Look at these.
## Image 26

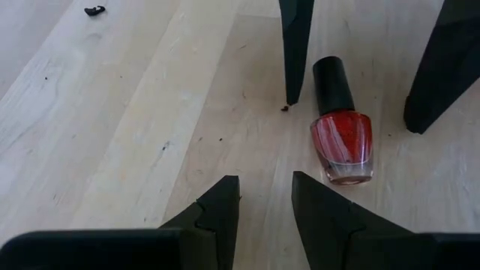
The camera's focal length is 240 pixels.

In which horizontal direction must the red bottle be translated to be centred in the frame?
Left
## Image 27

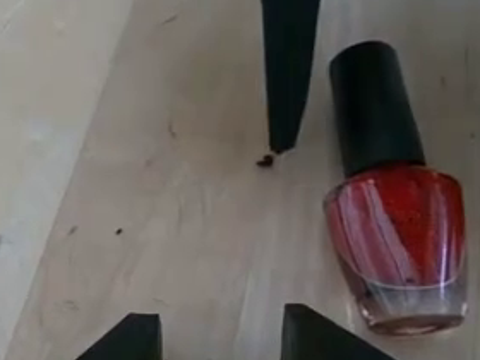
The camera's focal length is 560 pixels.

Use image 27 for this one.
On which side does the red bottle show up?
Right
